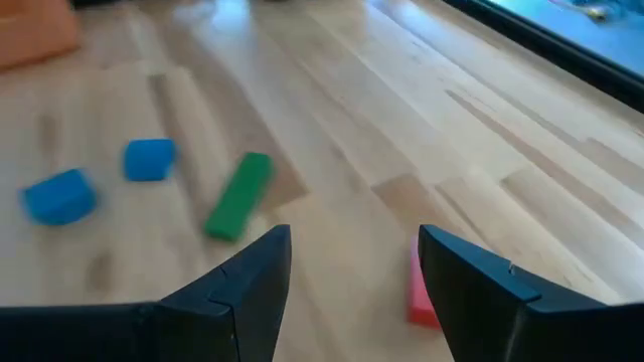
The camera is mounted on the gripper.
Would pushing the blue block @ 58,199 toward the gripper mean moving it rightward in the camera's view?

yes

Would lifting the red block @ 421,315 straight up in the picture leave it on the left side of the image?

no

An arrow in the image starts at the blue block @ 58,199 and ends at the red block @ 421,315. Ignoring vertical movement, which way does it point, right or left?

right

